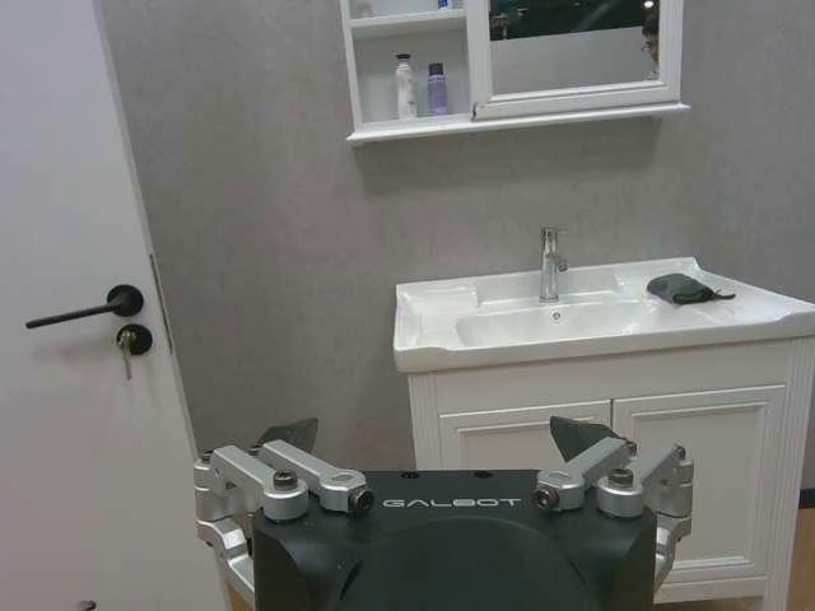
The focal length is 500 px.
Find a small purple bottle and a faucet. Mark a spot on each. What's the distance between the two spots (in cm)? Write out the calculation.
Small purple bottle: at (437, 82), depth ≈ 112.2 cm
Faucet: at (553, 261), depth ≈ 119.8 cm
Gap across the image ≈ 48.7 cm
Depth gap = 119.8 − 112.2 = 7.6 cm
Straight-line distance = √(gap across the image² + depth gap²) = √(48.7² + 7.6²) = 49.3 cm
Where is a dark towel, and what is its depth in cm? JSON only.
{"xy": [678, 289], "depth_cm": 111.2}
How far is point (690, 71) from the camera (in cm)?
116.9
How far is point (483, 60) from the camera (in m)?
1.069
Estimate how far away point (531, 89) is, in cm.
111.6
